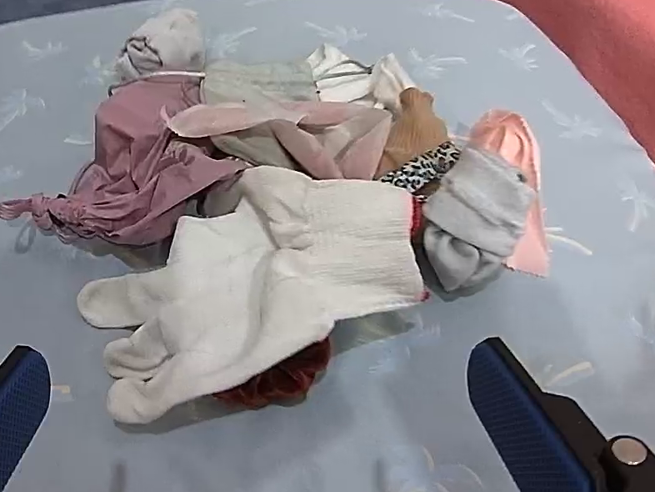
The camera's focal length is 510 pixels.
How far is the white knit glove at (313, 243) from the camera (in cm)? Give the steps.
Actual span ≈ 13.1 cm
Opposite edges: (137, 326), (410, 199)
Span in pixels = √((410 - 137)² + (326 - 199)²) = 301 px
Distance = focal length · actual span / span in pixels = 510 · 13.1 / 301 = 22.2 cm
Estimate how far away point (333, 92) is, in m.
0.31
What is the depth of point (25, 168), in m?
0.31
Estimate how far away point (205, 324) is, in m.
0.20
